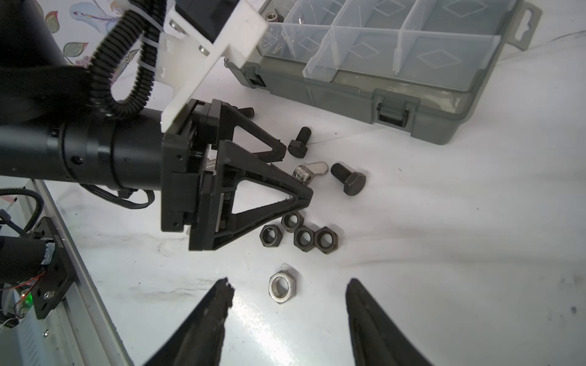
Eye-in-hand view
In order to be centred horizontally, the silver screw at (174, 24) would have to be shifted to the right.
From the camera's view, the black screw at (352, 179) is located, with respect to the hand, on the right.
the depth move for the silver screw at (174, 24) to reach the silver nut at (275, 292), relative to the camera, is farther
direction to move the silver nut to reach the silver screw at (174, 24), left or right: left
toward the black screw at (352, 179), the camera-relative depth direction for the silver screw at (174, 24): farther
Sliding the silver nut over to the black screw at (352, 179) would move it in the image in this vertical direction: up.
The vertical direction in the picture that takes the black screw at (352, 179) to the silver screw at (174, 24) is up.
